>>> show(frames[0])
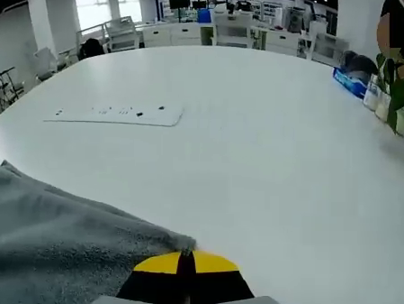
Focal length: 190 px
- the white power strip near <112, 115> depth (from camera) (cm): 27.9
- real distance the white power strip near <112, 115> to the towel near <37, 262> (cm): 24.2
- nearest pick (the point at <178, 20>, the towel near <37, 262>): towel near <37, 262>
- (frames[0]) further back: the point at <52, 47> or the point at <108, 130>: point at <52, 47>
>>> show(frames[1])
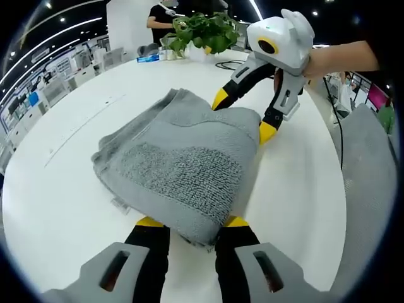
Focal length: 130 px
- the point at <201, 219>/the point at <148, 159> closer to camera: point at <201, 219>
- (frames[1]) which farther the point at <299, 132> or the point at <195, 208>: point at <299, 132>
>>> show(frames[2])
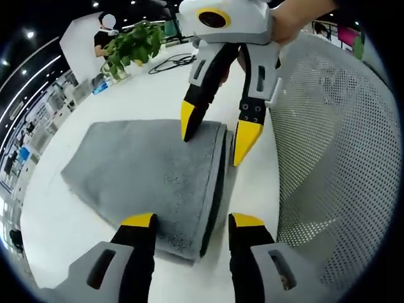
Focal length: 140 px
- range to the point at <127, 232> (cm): 7.0
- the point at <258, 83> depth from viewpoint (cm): 10.3
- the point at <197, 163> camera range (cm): 14.9
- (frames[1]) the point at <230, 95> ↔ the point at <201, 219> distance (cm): 18.1
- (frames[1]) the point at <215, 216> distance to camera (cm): 8.7
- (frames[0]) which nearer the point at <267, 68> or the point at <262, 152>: point at <262, 152>
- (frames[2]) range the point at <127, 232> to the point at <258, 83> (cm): 15.8
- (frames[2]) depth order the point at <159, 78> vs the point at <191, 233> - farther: point at <159, 78>
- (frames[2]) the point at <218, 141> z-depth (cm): 15.9
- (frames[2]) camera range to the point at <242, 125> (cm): 11.9
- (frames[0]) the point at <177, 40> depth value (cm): 219.1
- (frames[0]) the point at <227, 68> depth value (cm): 44.5
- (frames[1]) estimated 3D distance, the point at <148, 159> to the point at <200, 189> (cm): 6.2
